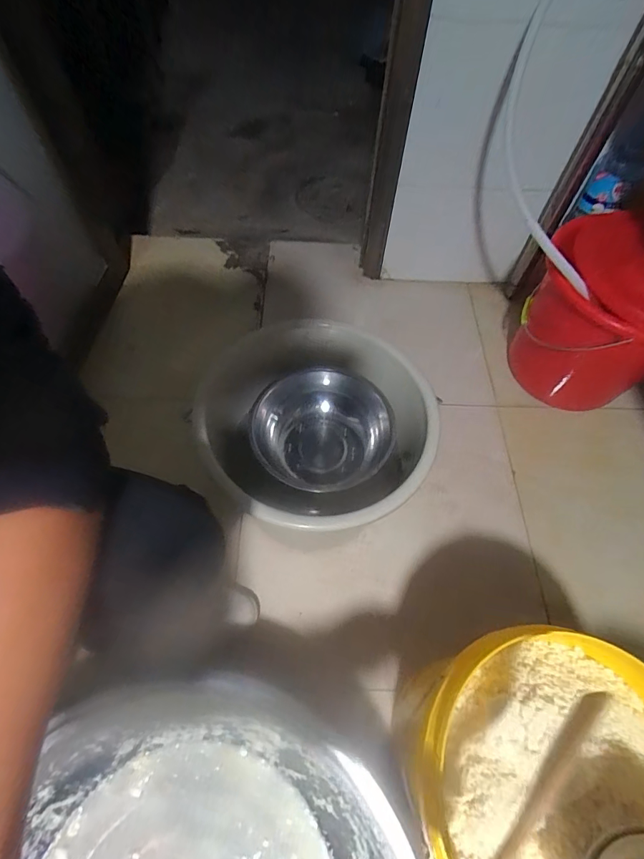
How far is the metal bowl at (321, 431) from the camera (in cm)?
75.8
